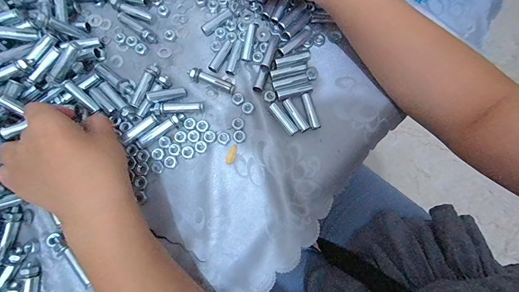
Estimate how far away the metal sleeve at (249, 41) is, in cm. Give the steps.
Edge pixels: (254, 22), (245, 61)
Actual size ≈ 4.5 cm
Apparent size = √((254 − 245)² + (61 − 22)²) = 40 px
Focal length ≈ 260 px
Distance = focal length × actual size / apparent size = 260 × 4.5 / 40 = 29.2 cm
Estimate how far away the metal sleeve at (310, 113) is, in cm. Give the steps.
Edge pixels: (304, 93), (316, 129)
Actual size ≈ 4.1 cm
Apparent size = √((316 − 304)² + (129 − 93)²) = 38 px
Distance = focal length × actual size / apparent size = 260 × 4.1 / 38 = 28.1 cm
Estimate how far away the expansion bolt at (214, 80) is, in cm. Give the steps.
Edge pixels: (189, 71), (233, 91)
Actual size ≈ 5.3 cm
Apparent size = √((233 − 189)² + (91 − 71)²) = 48 px
Distance = focal length × actual size / apparent size = 260 × 5.3 / 48 = 28.7 cm
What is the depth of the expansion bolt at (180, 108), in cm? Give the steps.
Edge pixels: (151, 108), (204, 106)
Actual size ≈ 5.7 cm
Apparent size = √((204 − 151)² + (108 − 106)²) = 53 px
Distance = focal length × actual size / apparent size = 260 × 5.7 / 53 = 28.0 cm
